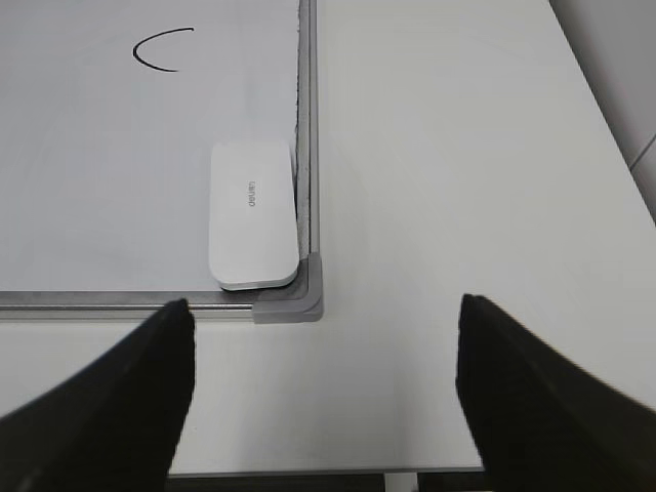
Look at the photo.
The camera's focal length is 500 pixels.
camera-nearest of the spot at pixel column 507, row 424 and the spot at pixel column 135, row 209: the spot at pixel column 507, row 424
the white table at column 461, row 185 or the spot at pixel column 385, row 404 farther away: the white table at column 461, row 185
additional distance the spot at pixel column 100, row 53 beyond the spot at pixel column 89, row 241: 0.12 m
